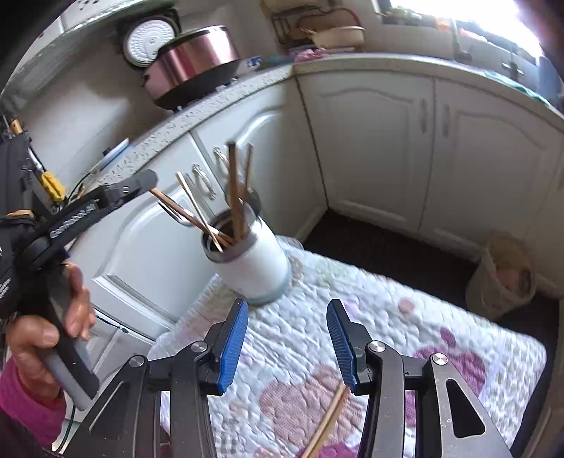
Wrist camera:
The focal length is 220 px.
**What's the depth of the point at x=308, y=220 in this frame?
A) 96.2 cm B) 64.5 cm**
A)

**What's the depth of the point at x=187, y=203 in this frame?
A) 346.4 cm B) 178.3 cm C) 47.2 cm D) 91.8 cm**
C)

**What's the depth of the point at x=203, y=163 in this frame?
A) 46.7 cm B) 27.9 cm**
A)

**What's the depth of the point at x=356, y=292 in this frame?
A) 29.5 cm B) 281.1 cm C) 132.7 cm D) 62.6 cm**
A)

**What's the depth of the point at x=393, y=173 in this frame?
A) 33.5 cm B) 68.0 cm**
B)

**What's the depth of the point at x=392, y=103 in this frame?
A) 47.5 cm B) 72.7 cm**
A)

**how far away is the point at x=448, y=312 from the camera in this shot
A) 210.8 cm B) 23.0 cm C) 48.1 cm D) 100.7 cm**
B)

